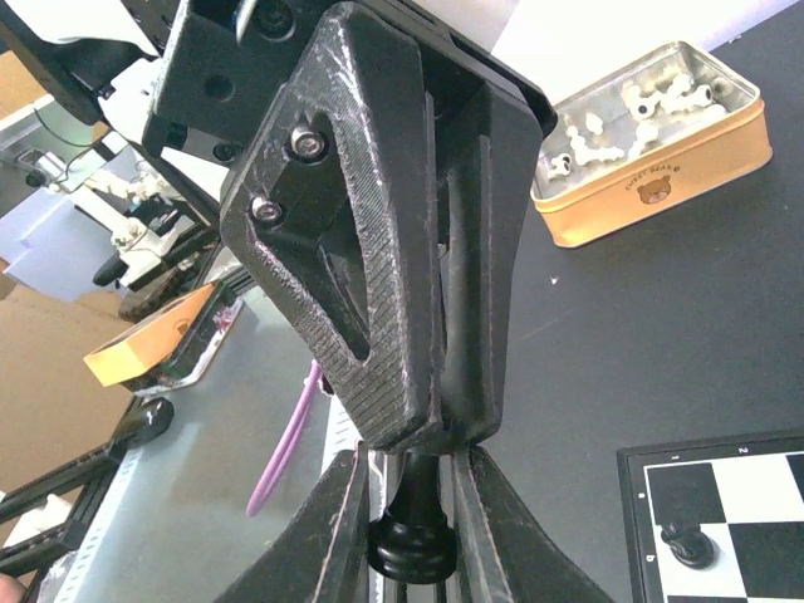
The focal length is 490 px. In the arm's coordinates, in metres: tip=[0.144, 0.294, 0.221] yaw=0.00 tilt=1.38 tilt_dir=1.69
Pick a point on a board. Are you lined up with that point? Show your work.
Board: at (735, 486)
Going straight down, the gripper lands at: (411, 474)
Offset right in the picture ≈ 0.066 m
Offset up in the picture ≈ 0.079 m, after correcting for the viewing angle (in raw pixels, the point is below the landing spot)
Picture right, in the arm's axes = (cos(yaw), sin(yaw)) = (cos(0.00), sin(0.00)) = (1.000, 0.000)
Picture up, in the arm's axes = (-sin(yaw), cos(yaw)) = (0.000, 1.000)
Move = offset right · picture right + offset up · picture up = 0.066 · (1.000, 0.000) + 0.079 · (0.000, 1.000) = (0.066, 0.079) m
Goal = tip + move = (0.144, 0.294) + (0.066, 0.079) = (0.210, 0.373) m
Distance to move = √(0.066² + 0.079²) = 0.103 m
Lined up (within 0.02 m)? 0.103 ≥ 0.02, so no
